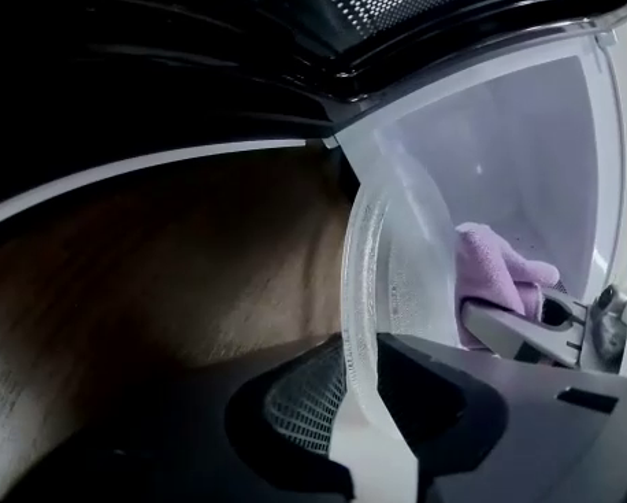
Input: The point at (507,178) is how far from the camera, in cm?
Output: Roughly 27.1 centimetres
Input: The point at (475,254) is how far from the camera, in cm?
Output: Roughly 11.6 centimetres
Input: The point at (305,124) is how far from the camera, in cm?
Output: Roughly 10.1 centimetres
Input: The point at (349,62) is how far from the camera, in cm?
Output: Roughly 7.4 centimetres
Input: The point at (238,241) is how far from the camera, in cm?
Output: Roughly 10.0 centimetres
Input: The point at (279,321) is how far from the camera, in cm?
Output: Roughly 10.8 centimetres
